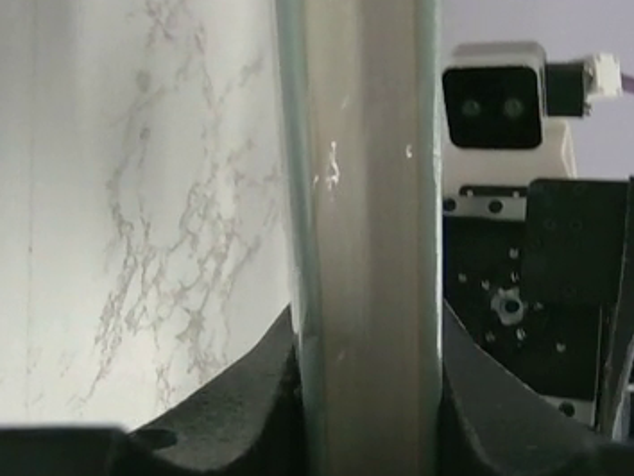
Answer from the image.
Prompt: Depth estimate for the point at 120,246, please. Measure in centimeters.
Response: 41.5 cm.

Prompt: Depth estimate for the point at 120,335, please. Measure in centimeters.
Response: 42.9 cm.

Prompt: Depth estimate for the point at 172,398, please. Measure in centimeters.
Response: 49.4 cm.

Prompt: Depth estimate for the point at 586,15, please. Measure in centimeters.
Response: 73.5 cm.

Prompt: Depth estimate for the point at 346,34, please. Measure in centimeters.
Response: 7.4 cm.

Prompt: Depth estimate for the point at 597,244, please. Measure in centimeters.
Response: 25.8 cm.

